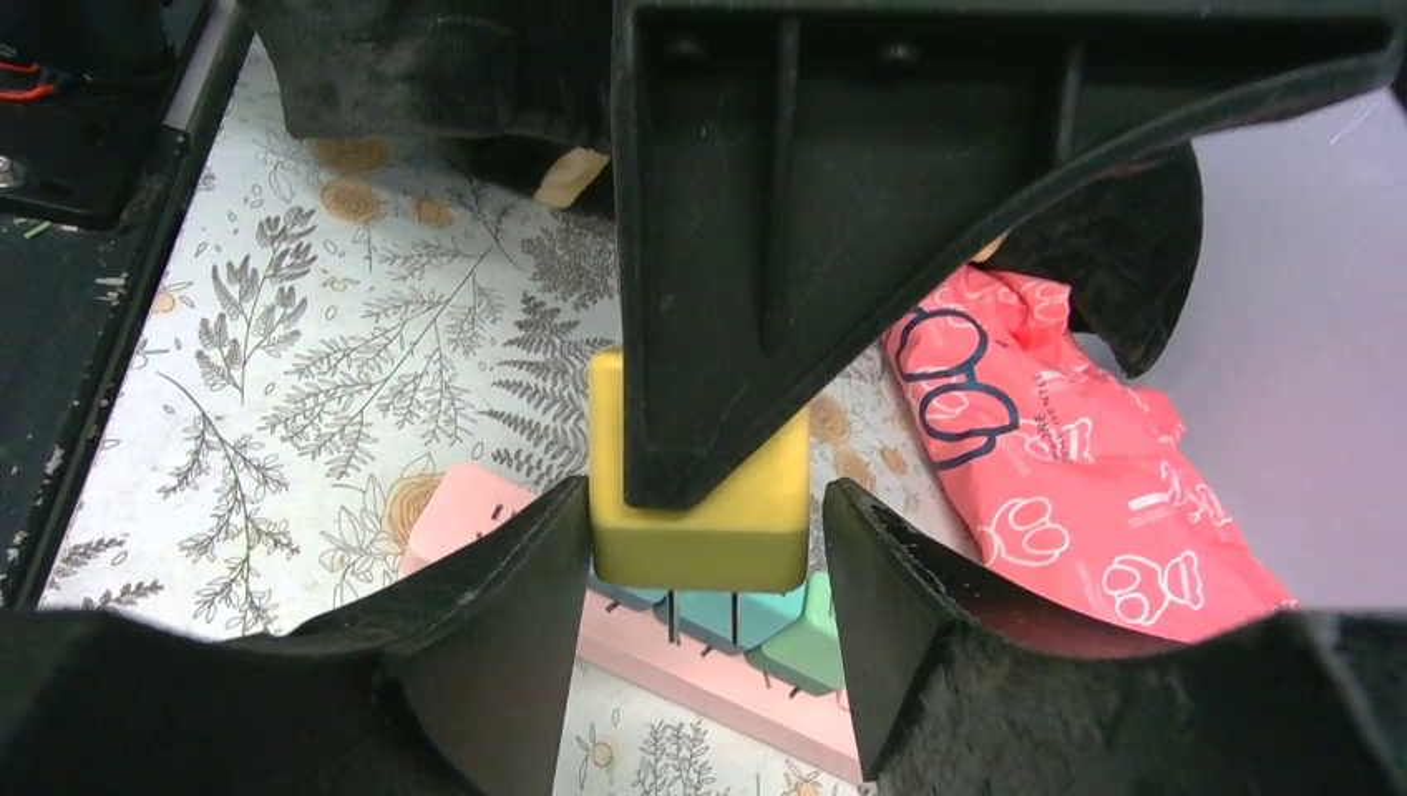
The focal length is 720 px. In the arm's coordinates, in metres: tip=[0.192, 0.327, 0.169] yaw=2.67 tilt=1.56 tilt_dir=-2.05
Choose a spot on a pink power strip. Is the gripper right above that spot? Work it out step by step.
Pink power strip: at (701, 679)
Where the gripper would land: (706, 494)
Gap right in the picture ≈ 0.070 m
Gap up in the picture ≈ 0.013 m (as if seen from straight overhead; perspective puts the point's pixel below the landing spot)
Picture right, in the arm's axes = (cos(yaw), sin(yaw)) = (cos(2.67), sin(2.67)) = (-0.891, 0.454)
Picture up, in the arm's axes = (-sin(yaw), cos(yaw)) = (-0.454, -0.891)
Move = gap right × picture right + gap up × picture up = 0.070 × (-0.891, 0.454) + 0.013 × (-0.454, -0.891) = (-0.068, 0.020) m
Target = tip + move = (0.192, 0.327) + (-0.068, 0.020) = (0.124, 0.347) m
Distance to move = √((-0.068)² + 0.020²) = 0.071 m
Lined up (within 0.02 m)? 0.071 ≥ 0.02, so no
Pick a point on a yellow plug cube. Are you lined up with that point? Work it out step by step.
Yellow plug cube: at (725, 546)
Where the gripper would land: (706, 494)
Gap right in the picture ≈ -0.002 m
Gap up in the picture ≈ -0.018 m
Picture right, in the arm's axes = (cos(yaw), sin(yaw)) = (cos(2.67), sin(2.67)) = (-0.891, 0.454)
Picture up, in the arm's axes = (-sin(yaw), cos(yaw)) = (-0.454, -0.891)
Move = gap right × picture right + gap up × picture up = -0.002 × (-0.891, 0.454) + (-0.018) × (-0.454, -0.891) = (0.010, 0.015) m
Target = tip + move = (0.192, 0.327) + (0.010, 0.015) = (0.202, 0.342) m
Distance to move = √(0.010² + 0.015²) = 0.018 m
Lined up (within 0.02 m)? 0.018 < 0.02, so yes
